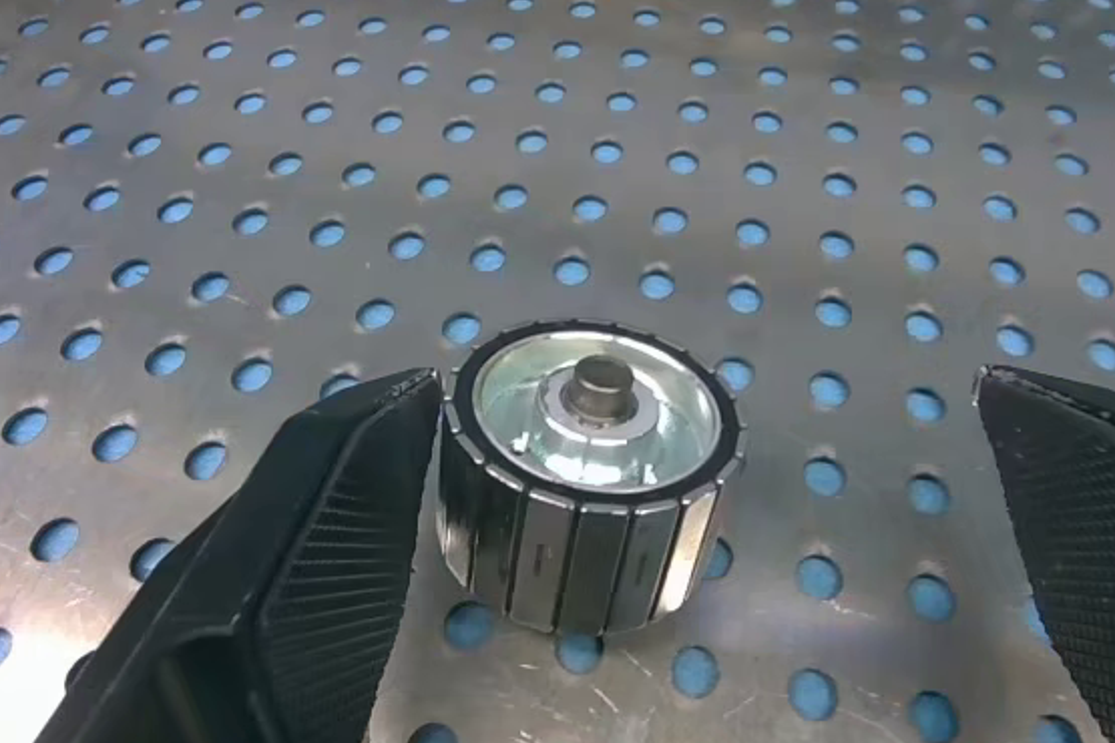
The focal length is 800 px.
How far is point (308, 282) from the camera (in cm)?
15.4
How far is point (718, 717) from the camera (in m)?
0.109
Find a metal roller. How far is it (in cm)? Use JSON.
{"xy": [593, 442], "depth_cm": 10.1}
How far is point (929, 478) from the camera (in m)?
0.134
